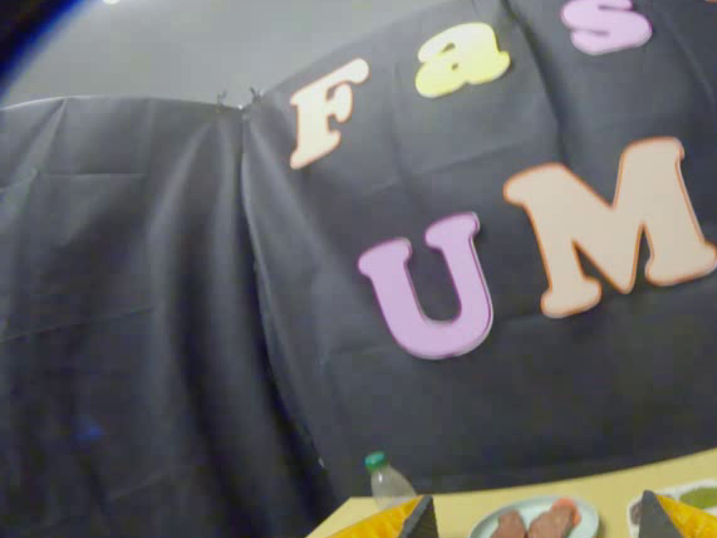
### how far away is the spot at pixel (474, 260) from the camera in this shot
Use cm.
That's 81.6 centimetres.

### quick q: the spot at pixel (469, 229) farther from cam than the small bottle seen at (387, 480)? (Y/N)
Y

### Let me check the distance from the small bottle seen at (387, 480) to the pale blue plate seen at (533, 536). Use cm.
approx 23.2 centimetres

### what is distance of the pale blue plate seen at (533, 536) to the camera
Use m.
Around 0.427 metres.

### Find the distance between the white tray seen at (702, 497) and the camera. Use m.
The white tray seen at (702, 497) sits about 0.326 metres away.

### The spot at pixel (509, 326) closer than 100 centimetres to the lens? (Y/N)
Y

